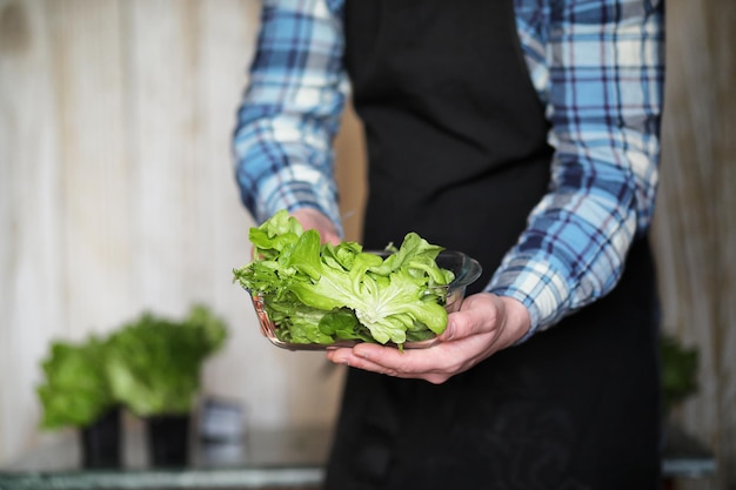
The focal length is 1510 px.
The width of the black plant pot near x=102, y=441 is 0.06 m.
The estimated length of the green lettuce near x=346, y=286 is 0.17 m.
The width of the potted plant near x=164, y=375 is 0.14 m.
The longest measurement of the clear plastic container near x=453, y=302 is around 0.19 m.
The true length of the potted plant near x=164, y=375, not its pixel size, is 0.22 m.
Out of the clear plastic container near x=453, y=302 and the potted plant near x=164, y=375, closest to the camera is the clear plastic container.
